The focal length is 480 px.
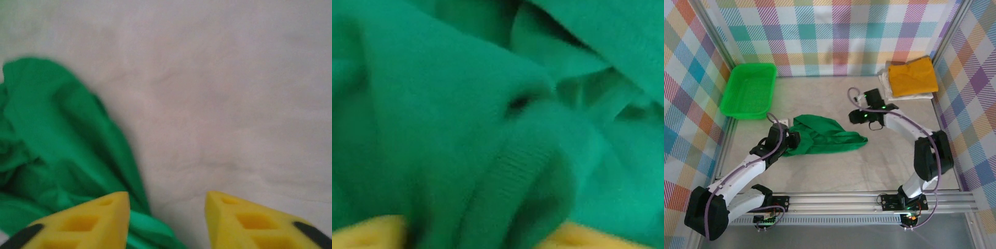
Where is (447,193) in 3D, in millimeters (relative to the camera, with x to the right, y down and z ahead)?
(-8, 11, 80)

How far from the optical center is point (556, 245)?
0.08 metres

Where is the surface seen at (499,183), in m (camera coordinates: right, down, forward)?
(0.000, 0.009, 0.078)

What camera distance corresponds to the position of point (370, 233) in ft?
0.27

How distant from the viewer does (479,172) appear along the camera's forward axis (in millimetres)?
79

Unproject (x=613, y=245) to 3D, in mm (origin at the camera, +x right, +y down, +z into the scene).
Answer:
(18, 19, 81)

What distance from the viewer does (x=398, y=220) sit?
0.293ft

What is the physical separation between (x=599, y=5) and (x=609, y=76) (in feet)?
0.11

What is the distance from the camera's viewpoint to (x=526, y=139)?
0.261 ft

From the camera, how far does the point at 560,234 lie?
0.09 meters

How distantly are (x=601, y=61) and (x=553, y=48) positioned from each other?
2.3 centimetres

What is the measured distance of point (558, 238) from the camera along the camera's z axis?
84mm

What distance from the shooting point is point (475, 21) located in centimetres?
20.1

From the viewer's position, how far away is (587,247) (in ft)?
0.26
